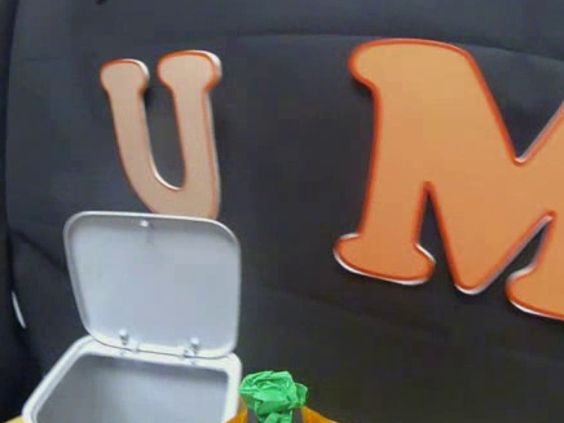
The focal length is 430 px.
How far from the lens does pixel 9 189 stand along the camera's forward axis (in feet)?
2.14

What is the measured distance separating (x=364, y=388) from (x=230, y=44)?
22.77 inches

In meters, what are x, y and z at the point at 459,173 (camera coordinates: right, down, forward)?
(0.187, -0.047, 0.407)

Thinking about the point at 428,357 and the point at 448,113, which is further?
the point at 428,357

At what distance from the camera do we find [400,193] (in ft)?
1.48

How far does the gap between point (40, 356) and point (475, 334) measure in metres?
0.84

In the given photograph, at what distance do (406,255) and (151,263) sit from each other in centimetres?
29.0

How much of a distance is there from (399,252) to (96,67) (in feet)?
1.80

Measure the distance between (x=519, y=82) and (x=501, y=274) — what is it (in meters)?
0.24

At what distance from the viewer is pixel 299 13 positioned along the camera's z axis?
443mm

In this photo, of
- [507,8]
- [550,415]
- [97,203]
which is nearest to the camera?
[507,8]

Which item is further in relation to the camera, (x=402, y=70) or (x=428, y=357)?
(x=428, y=357)

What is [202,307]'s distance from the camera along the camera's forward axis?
449 millimetres

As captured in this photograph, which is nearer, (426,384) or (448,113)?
(448,113)

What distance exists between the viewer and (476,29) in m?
0.36

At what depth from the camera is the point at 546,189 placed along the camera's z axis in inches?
14.28

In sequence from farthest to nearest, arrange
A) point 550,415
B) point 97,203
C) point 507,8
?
point 97,203, point 550,415, point 507,8

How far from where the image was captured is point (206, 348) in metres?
0.47

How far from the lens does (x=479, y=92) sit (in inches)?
14.64

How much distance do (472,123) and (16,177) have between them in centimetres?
72.7

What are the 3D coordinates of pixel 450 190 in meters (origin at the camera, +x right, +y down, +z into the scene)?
(0.181, -0.028, 0.418)

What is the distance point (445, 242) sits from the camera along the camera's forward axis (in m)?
0.44

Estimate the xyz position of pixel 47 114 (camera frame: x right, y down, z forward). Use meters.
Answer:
(-0.397, -0.198, 0.612)
